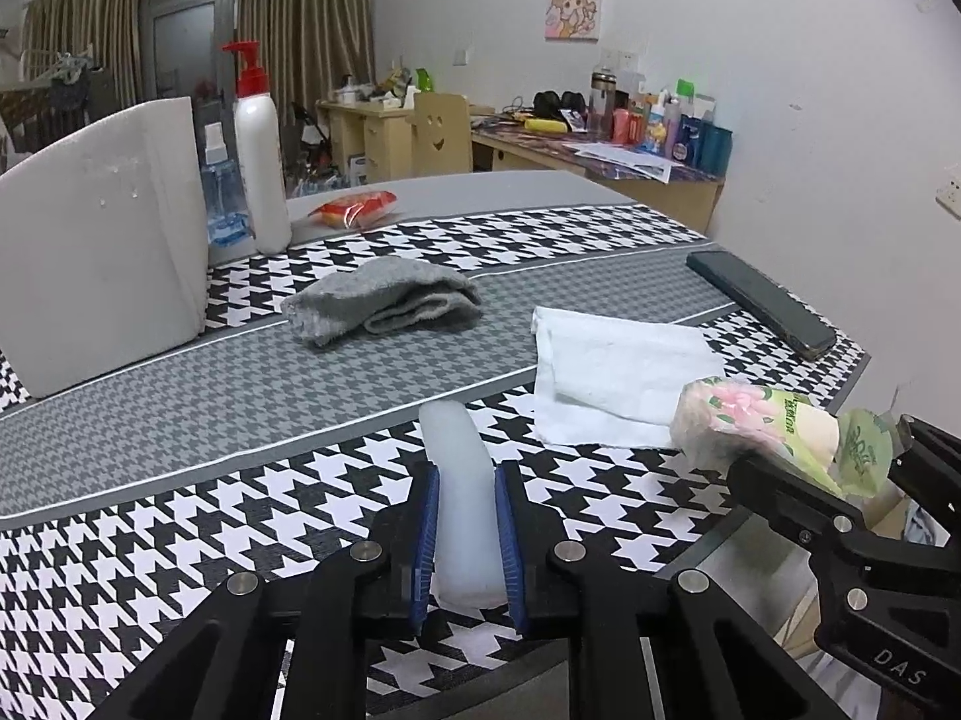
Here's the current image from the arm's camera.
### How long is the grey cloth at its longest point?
approximately 11.4 cm

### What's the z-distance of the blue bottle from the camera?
approximately 32.1 cm

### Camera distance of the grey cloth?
approximately 23.3 cm

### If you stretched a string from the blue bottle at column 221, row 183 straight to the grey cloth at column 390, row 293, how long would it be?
approximately 25.8 cm

